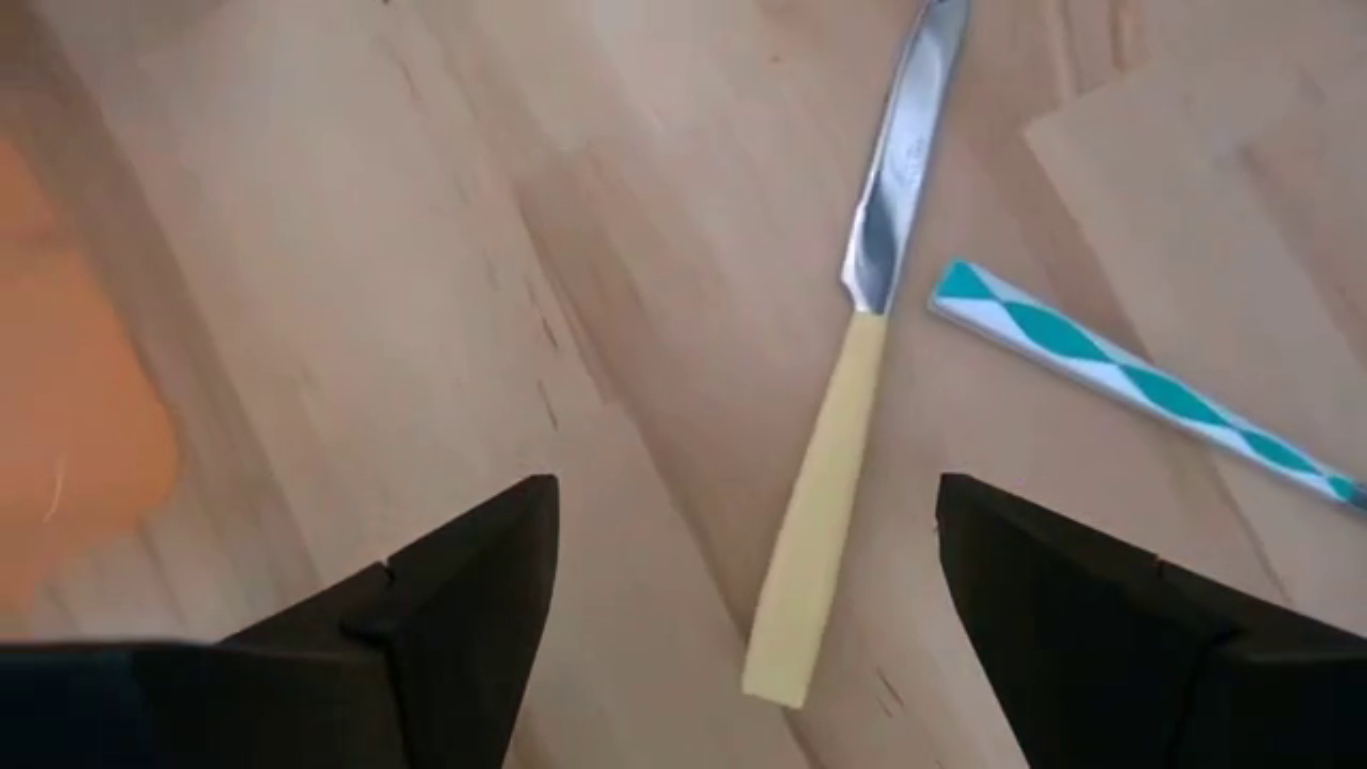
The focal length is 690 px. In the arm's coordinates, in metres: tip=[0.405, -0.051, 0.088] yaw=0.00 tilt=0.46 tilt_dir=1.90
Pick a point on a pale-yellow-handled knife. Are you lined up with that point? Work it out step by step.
Pale-yellow-handled knife: pixel (804, 567)
Where the gripper would land: (776, 484)
Gap right in the image ≈ 0.008 m
Gap up in the image ≈ -0.023 m
Image right, in the arm's axes = (cos(yaw), sin(yaw)) = (cos(0.00), sin(0.00)) = (1.000, 0.000)
Image up, in the arm's axes = (-sin(yaw), cos(yaw)) = (0.000, 1.000)
Move = gap right · image right + gap up · image up = 0.008 · (1.000, 0.000) + (-0.023) · (0.000, 1.000) = (0.008, -0.023) m
New position = tip + move = (0.405, -0.051) + (0.008, -0.023) = (0.413, -0.074) m
Distance to move = √(0.008² + (-0.023)²) = 0.024 m
Lined up (within 0.02 m)? 0.024 ≥ 0.02, so no
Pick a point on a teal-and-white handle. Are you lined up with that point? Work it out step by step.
Teal-and-white handle: pixel (975, 297)
Where the gripper would land: (776, 484)
Gap right in the image ≈ 0.055 m
Gap up in the image ≈ 0.051 m
Image right, in the arm's axes = (cos(yaw), sin(yaw)) = (cos(0.00), sin(0.00)) = (1.000, 0.000)
Image up, in the arm's axes = (-sin(yaw), cos(yaw)) = (0.000, 1.000)
Move = gap right · image right + gap up · image up = 0.055 · (1.000, 0.000) + 0.051 · (0.000, 1.000) = (0.055, 0.051) m
New position = tip + move = (0.405, -0.051) + (0.055, 0.051) = (0.460, 0.000) m
Distance to move = √(0.055² + 0.051²) = 0.075 m
Lined up (within 0.02 m)? 0.075 ≥ 0.02, so no
